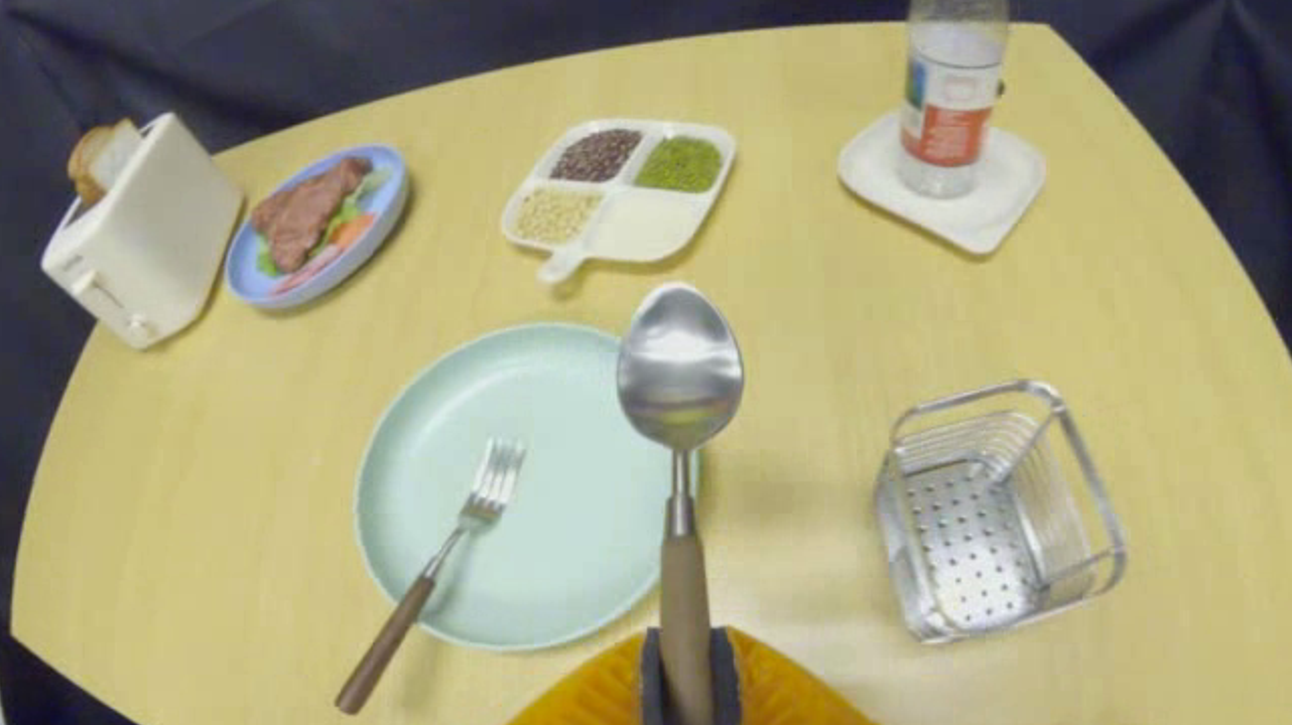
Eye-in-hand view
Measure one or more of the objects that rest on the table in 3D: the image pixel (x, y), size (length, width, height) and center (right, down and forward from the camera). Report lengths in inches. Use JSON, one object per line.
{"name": "white divided dish", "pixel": [629, 224], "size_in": [6.4, 5.5, 0.7], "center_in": [-1.0, -5.0, 18.5]}

